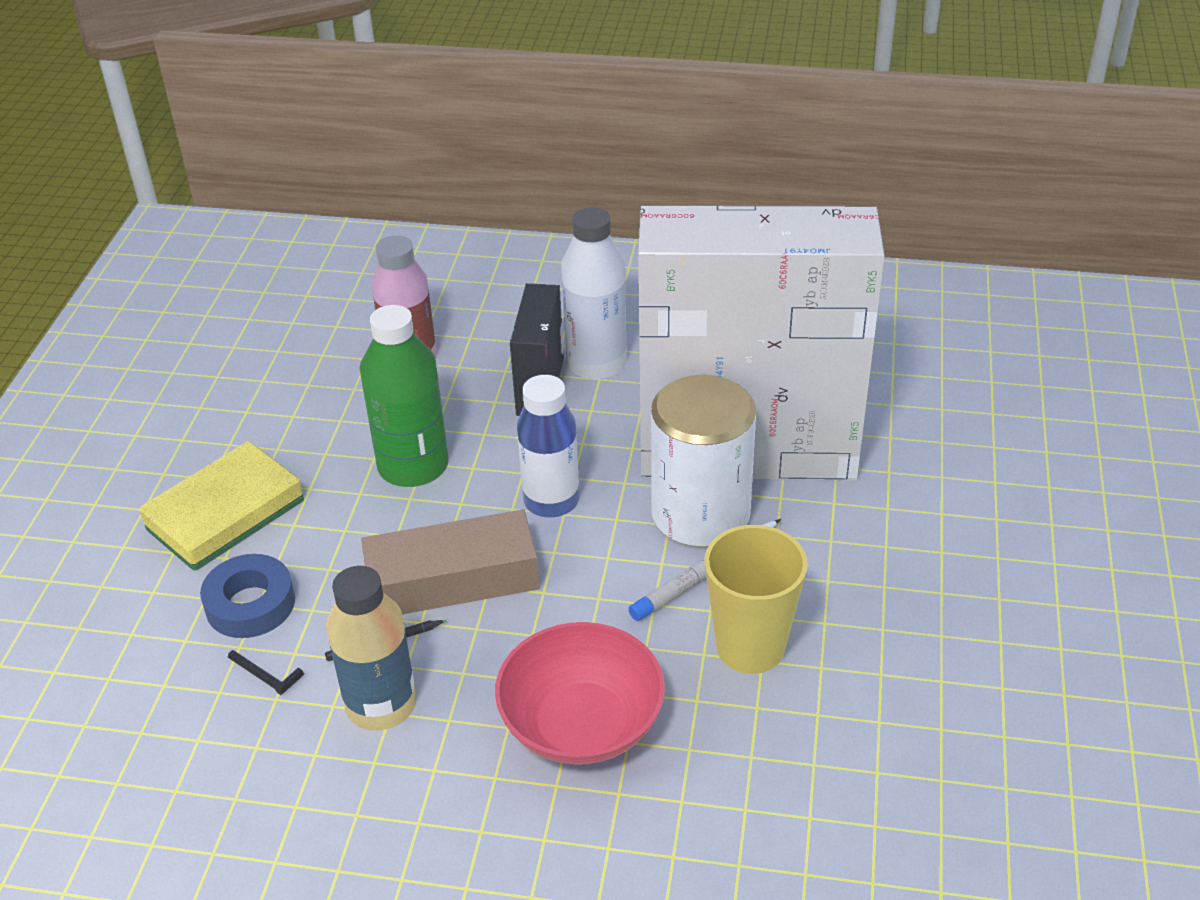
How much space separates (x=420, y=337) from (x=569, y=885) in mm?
510

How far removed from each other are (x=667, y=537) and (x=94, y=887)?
1.500 feet

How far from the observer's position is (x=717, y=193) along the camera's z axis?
1.502 metres

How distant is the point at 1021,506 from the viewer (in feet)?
3.693

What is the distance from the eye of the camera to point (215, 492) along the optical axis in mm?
1126

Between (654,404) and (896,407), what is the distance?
0.254 m

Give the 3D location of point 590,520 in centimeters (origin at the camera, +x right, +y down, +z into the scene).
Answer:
(-0.7, 5.3, 112.7)

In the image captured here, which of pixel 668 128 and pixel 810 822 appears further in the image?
pixel 668 128

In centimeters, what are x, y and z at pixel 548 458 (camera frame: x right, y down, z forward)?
(-3.7, 0.6, 108.9)

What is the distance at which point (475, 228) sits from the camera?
1.418 m

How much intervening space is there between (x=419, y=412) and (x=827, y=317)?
0.308m

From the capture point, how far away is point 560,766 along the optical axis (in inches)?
37.96

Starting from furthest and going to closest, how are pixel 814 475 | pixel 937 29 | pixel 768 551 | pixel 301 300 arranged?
1. pixel 937 29
2. pixel 301 300
3. pixel 814 475
4. pixel 768 551

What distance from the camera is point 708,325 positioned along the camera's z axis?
1.056m

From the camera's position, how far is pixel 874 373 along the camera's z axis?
4.083 feet

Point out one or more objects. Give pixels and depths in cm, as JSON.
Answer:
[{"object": "bottle", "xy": [594, 297], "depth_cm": 119.2}]

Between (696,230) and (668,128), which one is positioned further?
(668,128)

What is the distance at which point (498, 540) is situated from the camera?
1.066m
